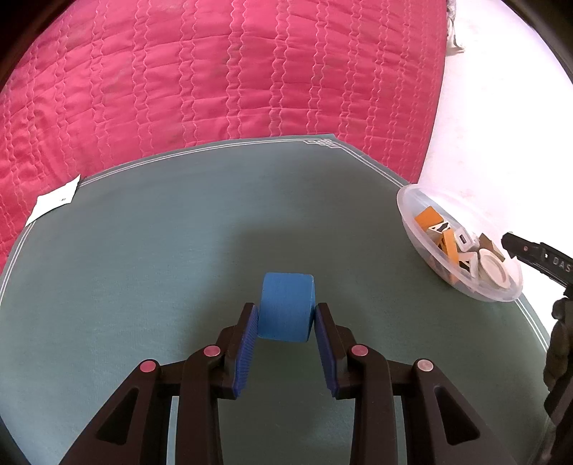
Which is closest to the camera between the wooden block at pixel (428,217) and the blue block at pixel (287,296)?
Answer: the blue block
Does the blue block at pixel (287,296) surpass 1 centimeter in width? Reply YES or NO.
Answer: YES
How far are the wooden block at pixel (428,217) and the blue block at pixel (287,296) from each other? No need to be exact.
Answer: 24 centimeters
